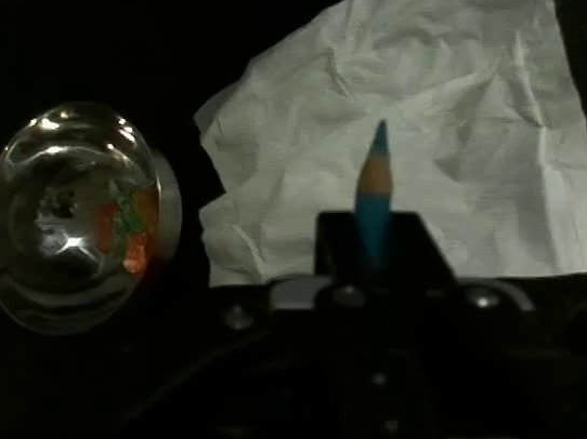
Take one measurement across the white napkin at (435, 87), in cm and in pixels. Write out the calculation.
True size ≈ 19.0 cm
Edges: (197, 115), (568, 72)
Apparent size = √((568 − 197)² + (115 − 72)²) = 373 px
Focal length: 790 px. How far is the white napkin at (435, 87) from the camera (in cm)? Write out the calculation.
Distance from the camera = focal length × true size / apparent size = 790 × 19.0 / 373 = 40.2 cm
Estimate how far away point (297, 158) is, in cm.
39.1
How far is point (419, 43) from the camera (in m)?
0.385
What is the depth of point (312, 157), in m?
0.385
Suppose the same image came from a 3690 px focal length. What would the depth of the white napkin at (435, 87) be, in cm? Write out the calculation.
Distance from the camera = focal length × true size / apparent size = 3690 × 19.0 / 373 = 188.0 cm
